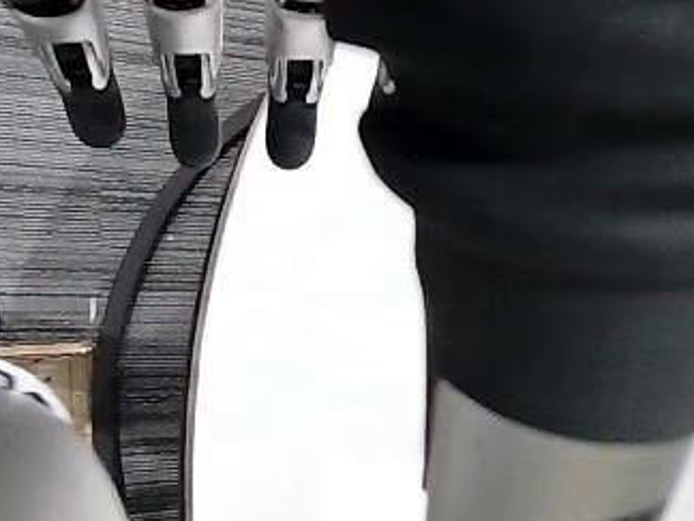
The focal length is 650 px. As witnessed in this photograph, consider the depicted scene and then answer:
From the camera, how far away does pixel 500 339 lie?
67 millimetres

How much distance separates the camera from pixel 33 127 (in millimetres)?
574

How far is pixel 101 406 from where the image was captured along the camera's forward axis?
0.579 m

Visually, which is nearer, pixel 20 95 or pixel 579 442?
pixel 579 442

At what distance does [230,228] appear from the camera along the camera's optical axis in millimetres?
258

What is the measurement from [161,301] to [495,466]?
22.15 inches

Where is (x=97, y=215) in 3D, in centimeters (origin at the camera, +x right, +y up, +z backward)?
(-23.3, 4.2, -58.4)

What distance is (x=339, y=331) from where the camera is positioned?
0.283 m

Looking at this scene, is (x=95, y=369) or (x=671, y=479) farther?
(x=95, y=369)

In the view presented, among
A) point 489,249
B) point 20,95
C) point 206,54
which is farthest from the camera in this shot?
point 20,95

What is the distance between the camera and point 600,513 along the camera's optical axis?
0.072m

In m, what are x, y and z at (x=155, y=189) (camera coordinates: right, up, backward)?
(-0.182, 0.067, -0.602)

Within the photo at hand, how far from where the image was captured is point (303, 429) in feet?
0.911

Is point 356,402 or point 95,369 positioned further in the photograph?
point 95,369

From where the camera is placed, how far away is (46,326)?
1.846 ft

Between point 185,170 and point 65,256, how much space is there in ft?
0.453

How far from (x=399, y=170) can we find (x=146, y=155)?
0.576 metres

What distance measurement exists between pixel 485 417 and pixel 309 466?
22.3 centimetres

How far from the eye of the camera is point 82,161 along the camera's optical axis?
22.92 inches

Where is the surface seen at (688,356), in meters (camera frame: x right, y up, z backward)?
(0.031, -0.009, -0.063)

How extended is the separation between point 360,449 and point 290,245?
9.8 centimetres

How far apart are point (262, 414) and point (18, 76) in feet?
1.526

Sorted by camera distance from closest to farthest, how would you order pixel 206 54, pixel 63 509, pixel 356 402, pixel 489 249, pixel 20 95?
pixel 489 249, pixel 63 509, pixel 206 54, pixel 356 402, pixel 20 95
